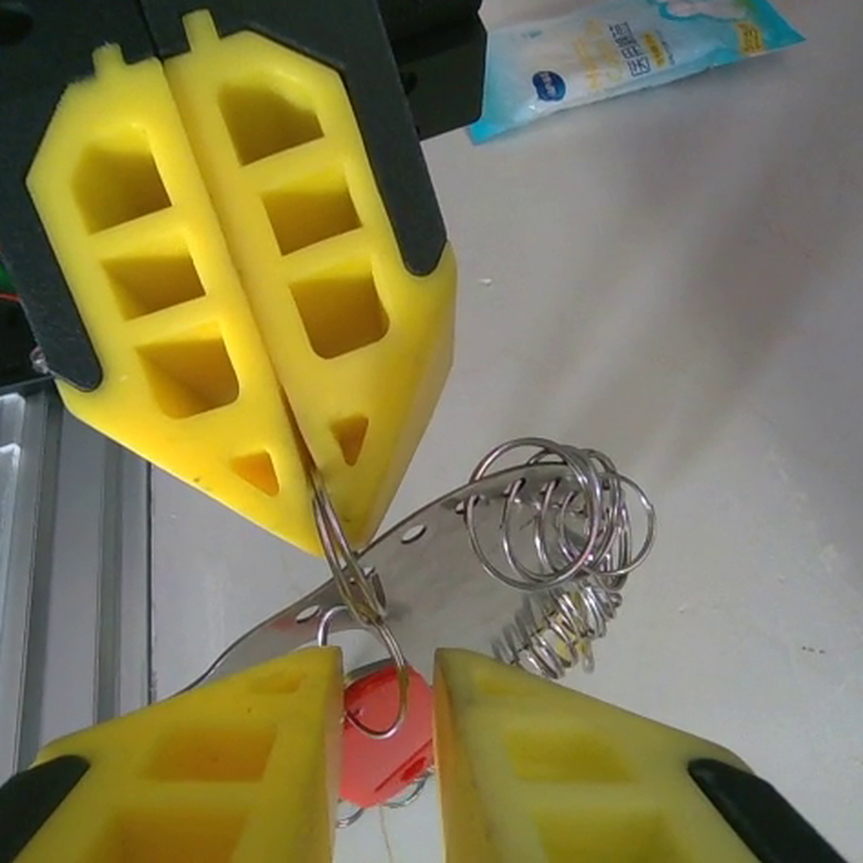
would 8.3 inches of forward travel leave the gripper short of the blue packet at [648, 37]
yes
distance left right from fingers to the blue packet at [648, 37]? Roughly is fine.
6 inches to the right
